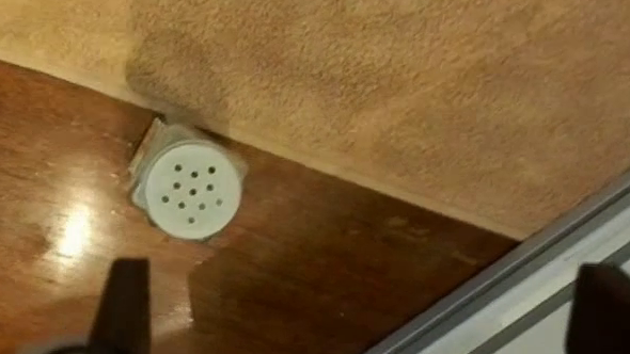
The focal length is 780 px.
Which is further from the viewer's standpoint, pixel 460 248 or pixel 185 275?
pixel 460 248

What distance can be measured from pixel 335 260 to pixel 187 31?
150 millimetres

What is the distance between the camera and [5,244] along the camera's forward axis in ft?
1.312

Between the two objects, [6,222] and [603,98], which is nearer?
[6,222]

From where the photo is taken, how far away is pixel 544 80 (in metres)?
0.451

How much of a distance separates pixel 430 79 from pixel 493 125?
4.5cm

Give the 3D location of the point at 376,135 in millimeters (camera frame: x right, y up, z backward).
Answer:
(32, 22, -433)

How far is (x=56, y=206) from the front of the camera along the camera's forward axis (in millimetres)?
404

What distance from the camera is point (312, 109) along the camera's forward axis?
421mm

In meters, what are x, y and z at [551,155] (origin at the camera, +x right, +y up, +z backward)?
(0.129, 0.012, -0.458)

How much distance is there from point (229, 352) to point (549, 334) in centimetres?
17.5

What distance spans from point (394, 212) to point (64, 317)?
0.629ft

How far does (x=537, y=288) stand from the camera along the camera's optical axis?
439 millimetres

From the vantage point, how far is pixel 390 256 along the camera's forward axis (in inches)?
17.73

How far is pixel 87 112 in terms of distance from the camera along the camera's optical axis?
15.85 inches

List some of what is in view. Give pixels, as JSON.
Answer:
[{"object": "clear shaker bottle", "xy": [191, 184]}]

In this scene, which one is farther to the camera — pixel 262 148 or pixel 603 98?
pixel 603 98

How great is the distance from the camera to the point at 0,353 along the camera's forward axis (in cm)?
40.6
